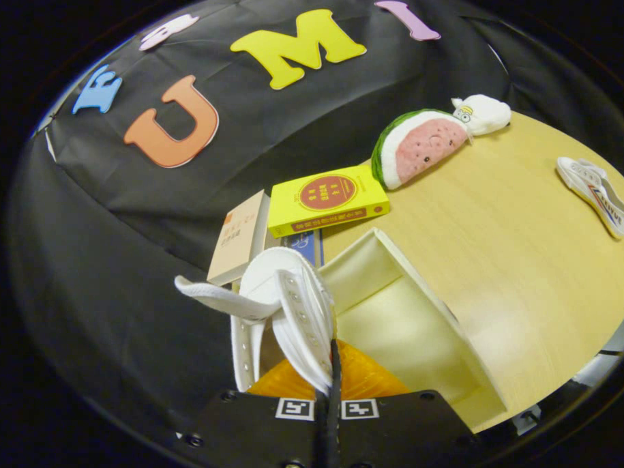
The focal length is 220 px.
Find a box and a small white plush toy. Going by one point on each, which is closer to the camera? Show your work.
Box: at (339, 196), depth ≈ 47.8 cm
Small white plush toy: at (481, 111), depth ≈ 37.7 cm
Comparison: 37.7 < 47.8
Answer: small white plush toy
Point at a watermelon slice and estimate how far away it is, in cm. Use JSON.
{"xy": [424, 135], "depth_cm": 40.7}
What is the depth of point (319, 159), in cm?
69.2
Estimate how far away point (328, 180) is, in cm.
52.2
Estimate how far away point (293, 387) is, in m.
0.08
